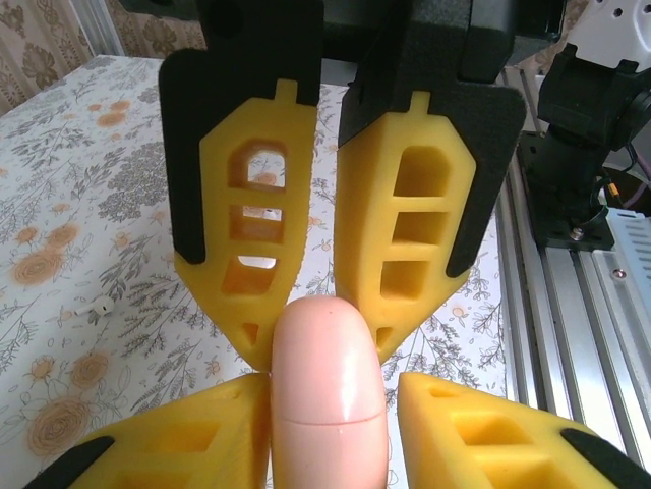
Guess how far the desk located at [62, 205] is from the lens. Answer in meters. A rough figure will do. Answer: 0.44
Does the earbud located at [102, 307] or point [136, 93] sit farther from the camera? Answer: point [136, 93]
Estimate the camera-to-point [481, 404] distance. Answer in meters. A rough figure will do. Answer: 0.07
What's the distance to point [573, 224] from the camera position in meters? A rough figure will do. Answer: 0.39
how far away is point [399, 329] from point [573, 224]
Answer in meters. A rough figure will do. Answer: 0.37
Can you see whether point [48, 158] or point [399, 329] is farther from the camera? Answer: point [48, 158]
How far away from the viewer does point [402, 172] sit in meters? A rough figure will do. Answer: 0.09
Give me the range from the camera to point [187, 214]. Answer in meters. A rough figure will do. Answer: 0.07
